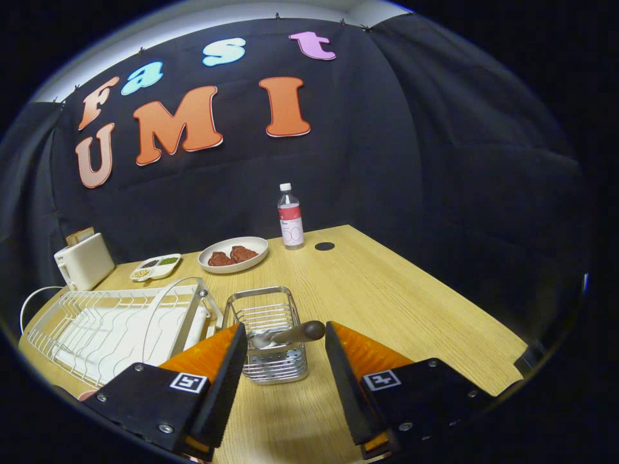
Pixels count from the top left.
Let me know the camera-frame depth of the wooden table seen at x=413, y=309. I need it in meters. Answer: 0.262 meters
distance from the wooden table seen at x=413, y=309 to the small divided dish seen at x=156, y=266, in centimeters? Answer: 61.0 centimeters
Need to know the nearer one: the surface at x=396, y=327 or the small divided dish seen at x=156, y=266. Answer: The surface at x=396, y=327
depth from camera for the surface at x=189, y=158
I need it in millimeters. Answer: 588 millimeters
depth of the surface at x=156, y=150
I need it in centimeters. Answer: 54.8 centimeters
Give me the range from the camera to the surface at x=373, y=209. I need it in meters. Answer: 0.775 meters
